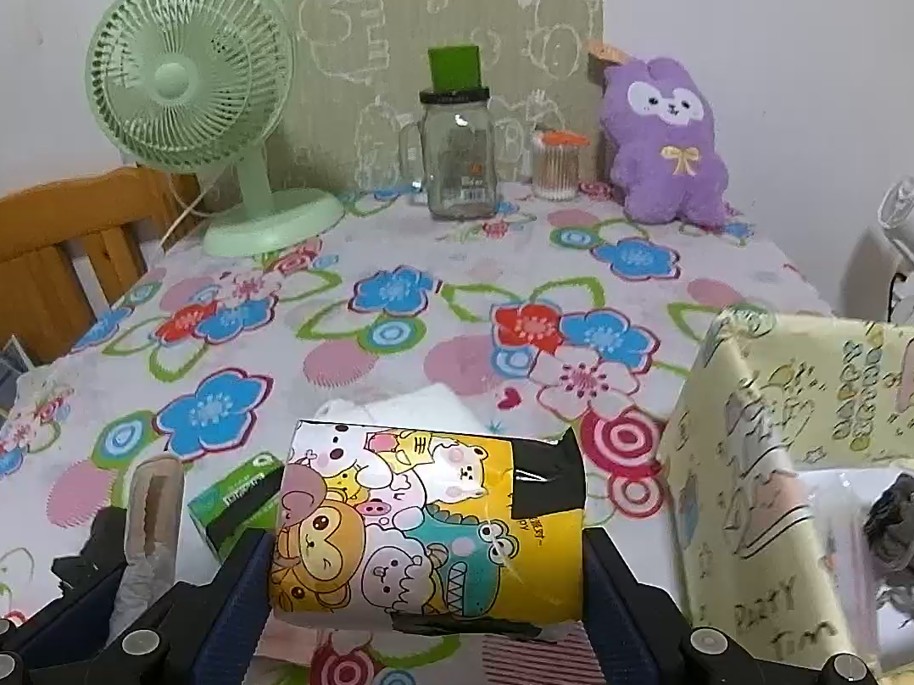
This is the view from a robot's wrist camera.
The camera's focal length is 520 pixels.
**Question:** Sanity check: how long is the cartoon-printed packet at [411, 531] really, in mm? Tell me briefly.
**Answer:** It's about 67 mm long.

